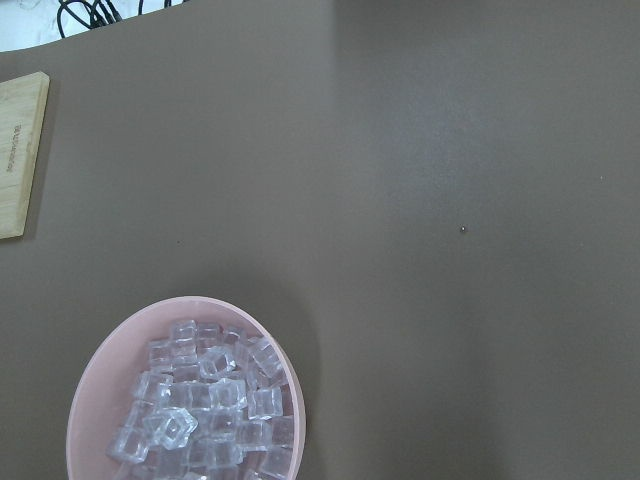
Which is nearer to the camera, would you say: the spot at pixel (494, 99) or the spot at pixel (620, 440)? spot at pixel (620, 440)
Camera distance of the spot at pixel (315, 415) in mm? Number only. 416
Does the gap between the lens and the spot at pixel (288, 164) exceed 360mm? yes
Find the distance between the spot at pixel (77, 300) and the spot at pixel (315, 415). [mm] Number only. 312
The spot at pixel (620, 440) is how far from the spot at pixel (288, 164) in mm? Number only. 384
